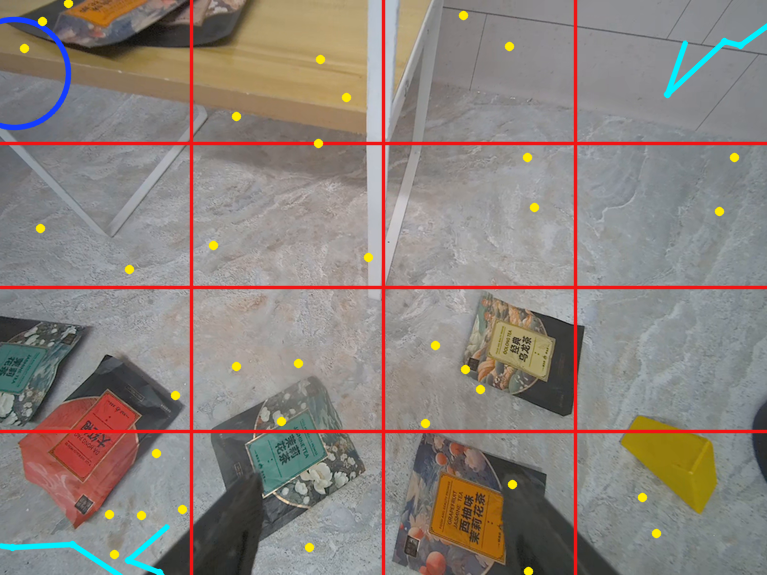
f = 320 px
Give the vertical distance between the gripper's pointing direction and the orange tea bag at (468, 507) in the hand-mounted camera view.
down 5.0 inches
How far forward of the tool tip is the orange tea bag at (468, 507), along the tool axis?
approximately 3.1 inches
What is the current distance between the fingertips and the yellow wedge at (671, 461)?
approximately 9.4 inches
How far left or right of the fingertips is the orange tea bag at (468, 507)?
right 2.3 inches
